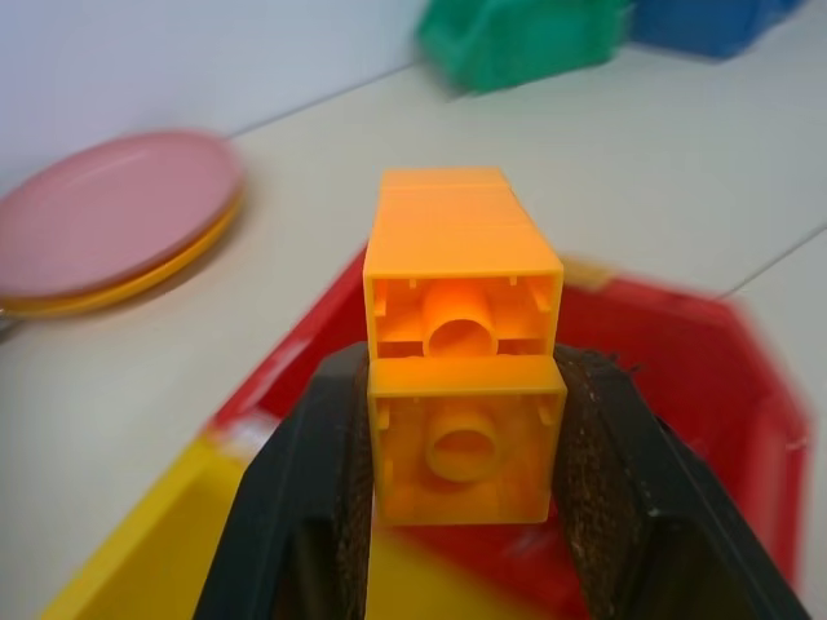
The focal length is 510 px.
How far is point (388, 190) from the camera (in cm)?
12.1
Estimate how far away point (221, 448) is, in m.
0.164
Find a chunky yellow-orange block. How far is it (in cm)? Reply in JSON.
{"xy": [463, 277], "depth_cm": 8.2}
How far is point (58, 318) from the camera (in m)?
0.338
